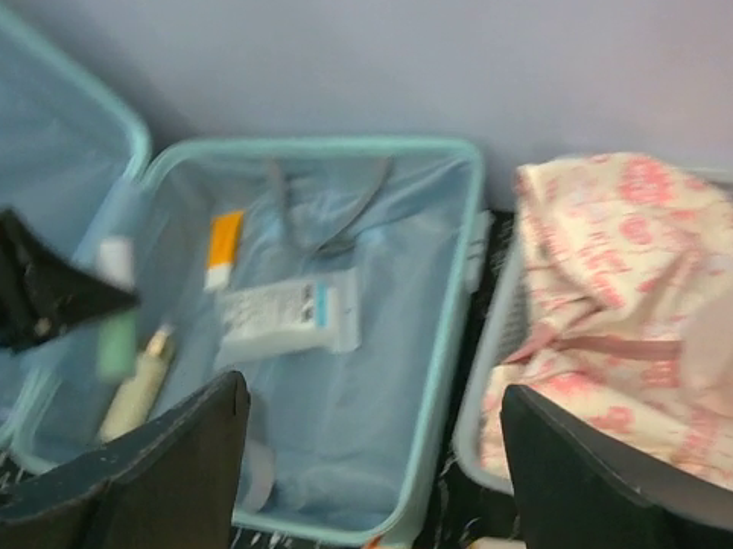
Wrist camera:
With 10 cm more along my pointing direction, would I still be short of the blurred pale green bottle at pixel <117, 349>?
yes
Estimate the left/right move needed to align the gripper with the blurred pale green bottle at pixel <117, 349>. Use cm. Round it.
left by 21
